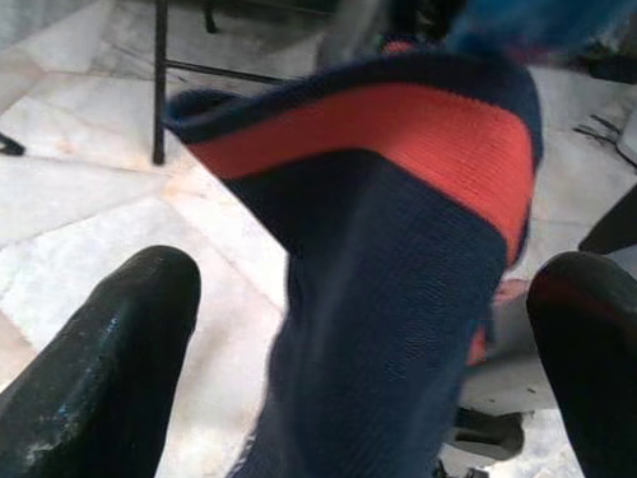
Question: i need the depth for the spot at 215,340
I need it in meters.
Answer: The camera is separated from the spot at 215,340 by 0.802 m.

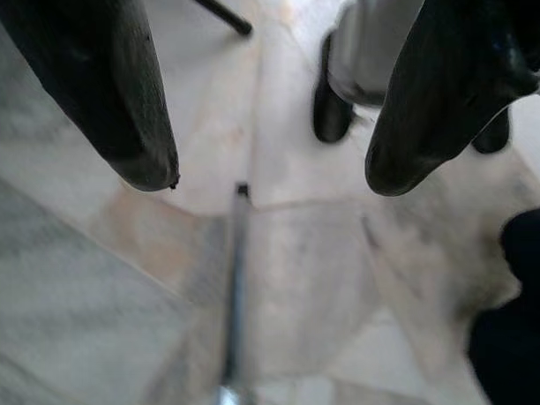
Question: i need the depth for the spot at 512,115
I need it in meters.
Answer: The camera is separated from the spot at 512,115 by 0.599 m.

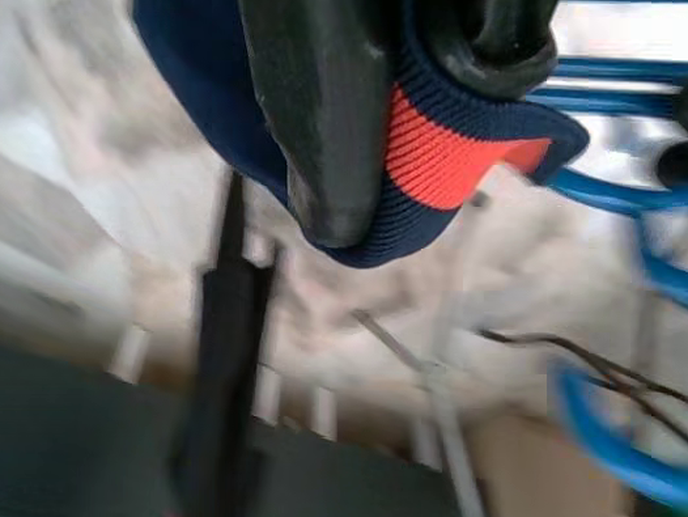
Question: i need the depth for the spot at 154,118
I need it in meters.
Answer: The camera is separated from the spot at 154,118 by 0.916 m.

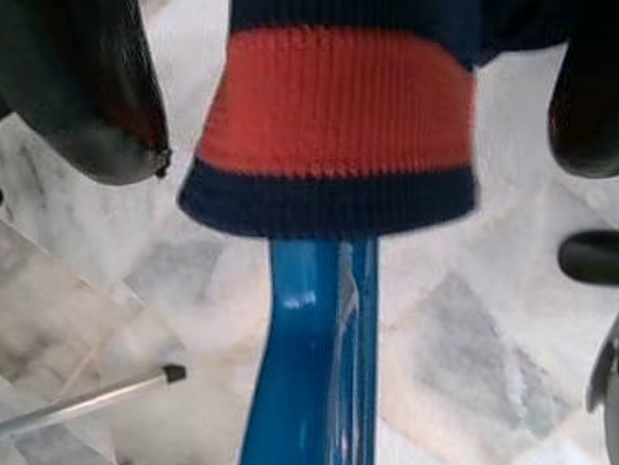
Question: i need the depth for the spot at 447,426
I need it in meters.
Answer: The camera is separated from the spot at 447,426 by 0.896 m.

